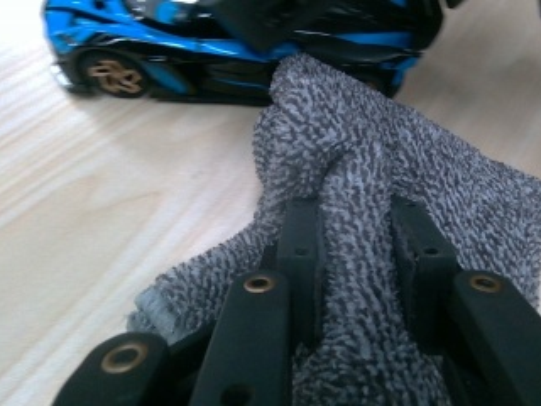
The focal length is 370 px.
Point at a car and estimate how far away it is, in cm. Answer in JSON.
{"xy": [137, 48], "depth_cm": 12.5}
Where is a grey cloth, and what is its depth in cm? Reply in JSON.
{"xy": [349, 149], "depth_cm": 9.8}
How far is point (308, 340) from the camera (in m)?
0.073
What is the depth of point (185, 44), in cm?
12.8
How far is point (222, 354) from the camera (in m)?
0.053
